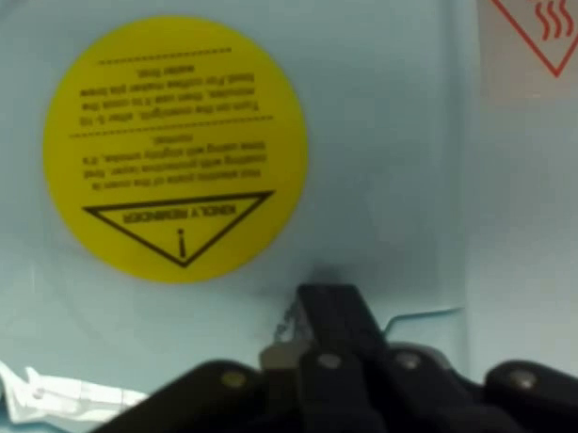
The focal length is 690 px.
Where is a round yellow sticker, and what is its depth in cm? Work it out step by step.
Position in the image: (175, 149)
Opposite edges: (175, 16), (175, 282)
Size in the image = 282 − 16 = 266 px
True size ≈ 6.4 cm
Depth = focal length × true size / size in the image = 690 × 6.4 / 266 = 16.6 cm
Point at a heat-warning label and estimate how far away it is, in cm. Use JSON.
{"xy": [553, 29], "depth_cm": 16.6}
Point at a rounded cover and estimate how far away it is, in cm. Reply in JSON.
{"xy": [363, 136], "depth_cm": 16.6}
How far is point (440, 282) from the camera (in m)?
0.172
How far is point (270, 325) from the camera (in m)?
0.174
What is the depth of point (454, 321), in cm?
17.4
